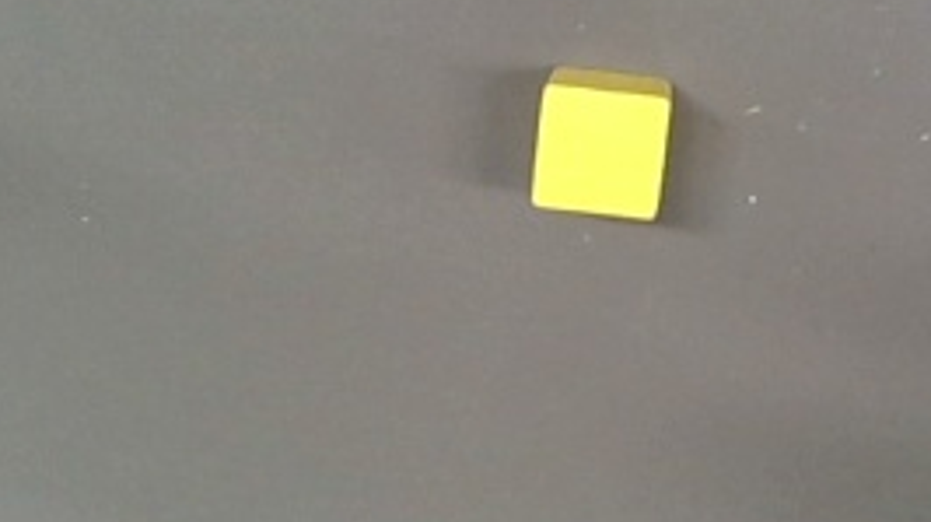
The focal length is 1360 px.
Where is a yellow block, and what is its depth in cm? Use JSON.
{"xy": [600, 145], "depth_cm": 52.5}
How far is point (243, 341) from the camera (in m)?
0.594
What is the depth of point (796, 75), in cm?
56.8
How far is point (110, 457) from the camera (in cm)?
60.5
